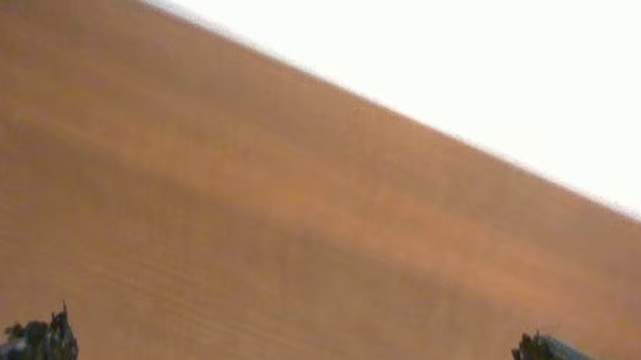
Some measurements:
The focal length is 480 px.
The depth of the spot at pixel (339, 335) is fifteen inches.
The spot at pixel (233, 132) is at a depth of fifteen inches.
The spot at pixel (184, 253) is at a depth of fourteen inches.
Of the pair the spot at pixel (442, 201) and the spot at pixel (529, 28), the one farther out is the spot at pixel (442, 201).
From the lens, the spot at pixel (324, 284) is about fifteen inches away.
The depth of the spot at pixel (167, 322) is thirteen inches.
